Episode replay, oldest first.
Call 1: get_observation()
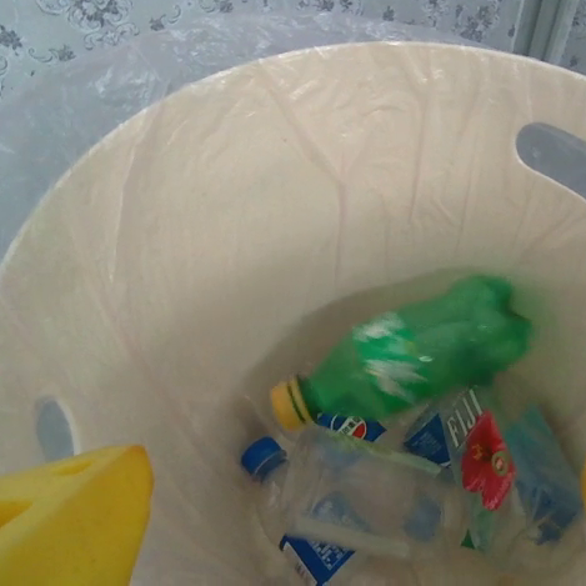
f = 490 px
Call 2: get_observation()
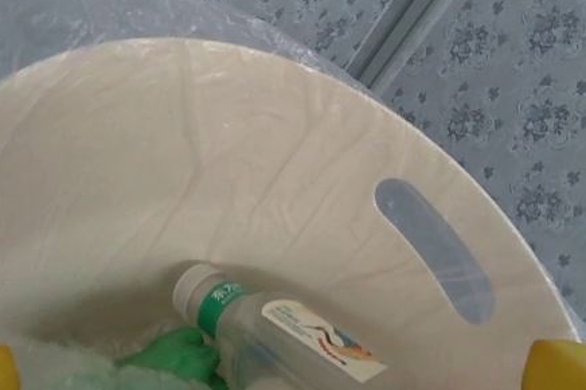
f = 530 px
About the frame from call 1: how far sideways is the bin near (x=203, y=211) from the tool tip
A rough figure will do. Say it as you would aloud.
Left eight centimetres
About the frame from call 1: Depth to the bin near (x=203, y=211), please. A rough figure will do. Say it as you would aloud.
Twenty-four centimetres
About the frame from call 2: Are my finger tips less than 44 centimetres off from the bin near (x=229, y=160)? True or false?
True
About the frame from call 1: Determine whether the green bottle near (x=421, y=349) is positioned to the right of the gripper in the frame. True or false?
True
